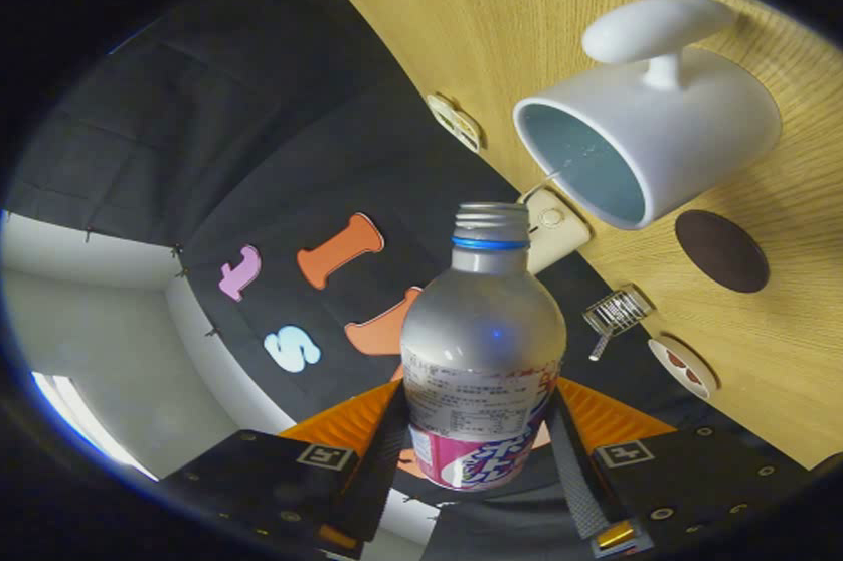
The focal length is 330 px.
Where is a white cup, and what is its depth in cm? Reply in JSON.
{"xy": [670, 116], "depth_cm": 7.8}
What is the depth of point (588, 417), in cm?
9.9
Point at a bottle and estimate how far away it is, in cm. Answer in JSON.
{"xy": [482, 337], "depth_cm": 9.9}
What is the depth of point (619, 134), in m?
0.082
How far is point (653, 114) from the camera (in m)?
0.079
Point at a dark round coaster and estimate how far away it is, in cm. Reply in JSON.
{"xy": [719, 246], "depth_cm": 19.6}
